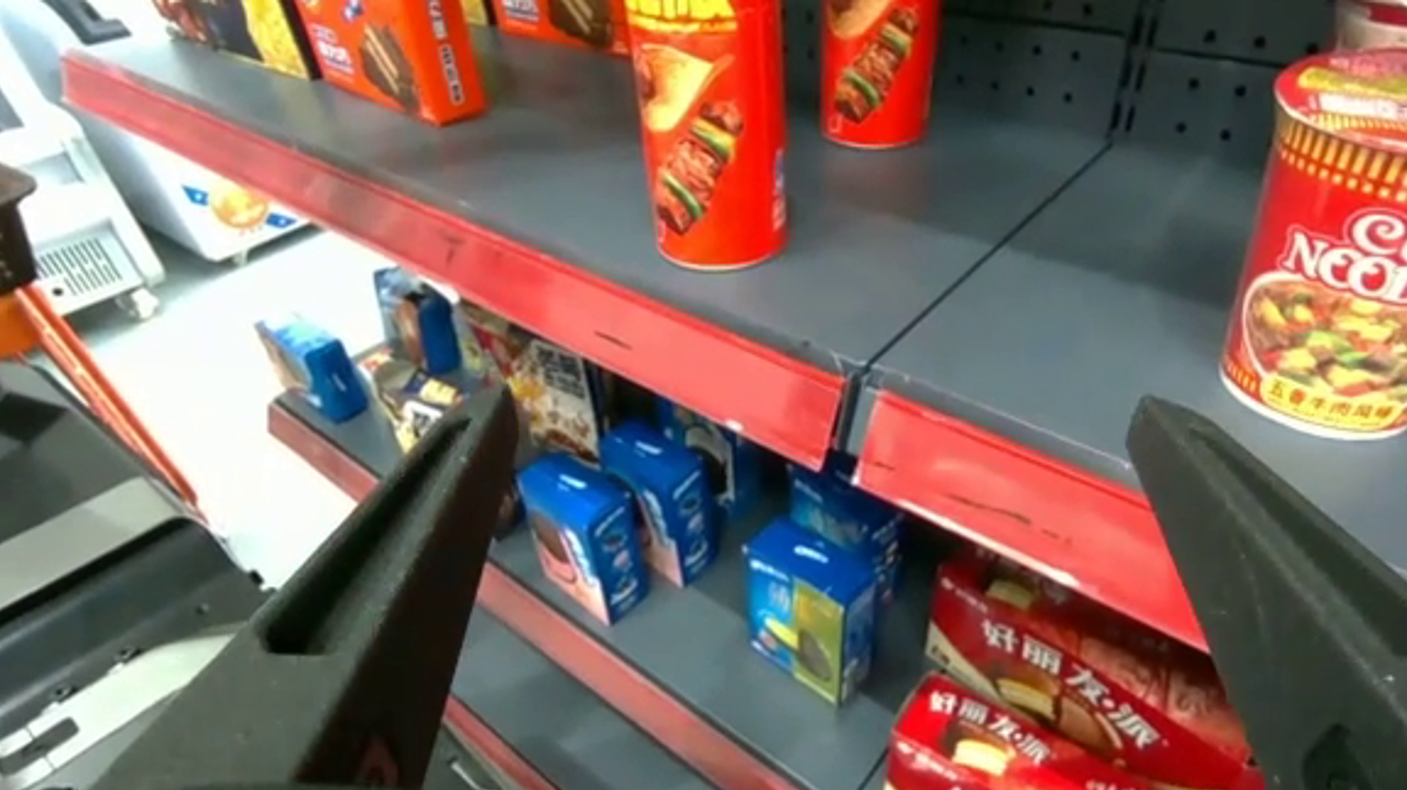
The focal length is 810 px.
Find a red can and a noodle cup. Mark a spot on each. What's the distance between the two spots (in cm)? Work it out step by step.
Red can: at (703, 40), depth ≈ 32.0 cm
Noodle cup: at (1403, 240), depth ≈ 22.5 cm
Difference across the image ≈ 23.0 cm
Depth difference = 32.0 − 22.5 = 9.5 cm
Total distance = √(difference across the image² + depth difference²) = √(23.0² + 9.5²) = 24.9 cm
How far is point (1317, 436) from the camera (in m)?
0.273
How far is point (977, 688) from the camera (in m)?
0.604
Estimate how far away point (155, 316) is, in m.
2.095
